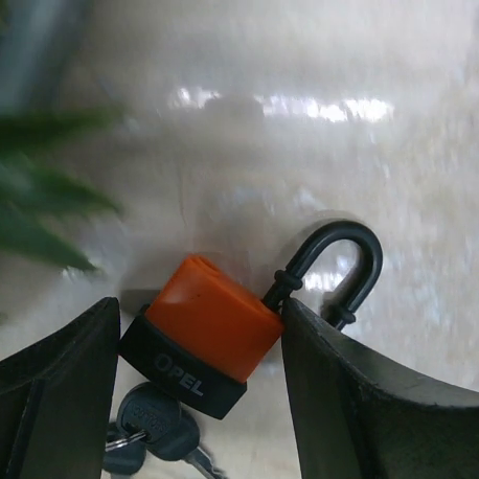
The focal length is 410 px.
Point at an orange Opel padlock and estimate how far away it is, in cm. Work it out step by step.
Location: (207, 332)
Edge pixels: (148, 378), (360, 224)
Size in the image = √((360 - 148)² + (378 - 224)²) = 262 px
True size ≈ 9.1 cm
Depth = focal length × true size / size in the image = 410 × 9.1 / 262 = 14.2 cm
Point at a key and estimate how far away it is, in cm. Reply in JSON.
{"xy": [181, 445], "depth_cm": 16.4}
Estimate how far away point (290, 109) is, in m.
0.136
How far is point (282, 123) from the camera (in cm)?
13.7
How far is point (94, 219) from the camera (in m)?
0.148
